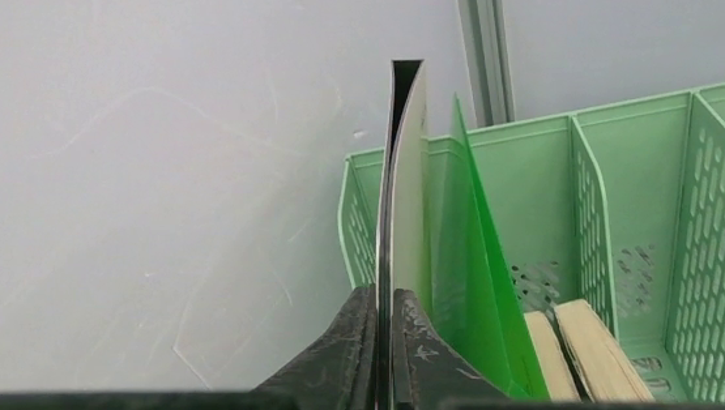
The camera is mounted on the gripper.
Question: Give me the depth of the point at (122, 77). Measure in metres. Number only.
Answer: 0.278

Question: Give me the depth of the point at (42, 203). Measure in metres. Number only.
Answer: 0.258

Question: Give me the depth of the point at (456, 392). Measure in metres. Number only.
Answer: 0.079

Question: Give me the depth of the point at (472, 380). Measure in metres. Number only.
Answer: 0.084

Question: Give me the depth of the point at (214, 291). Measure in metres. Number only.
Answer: 0.344

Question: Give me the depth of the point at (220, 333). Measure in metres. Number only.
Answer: 0.353

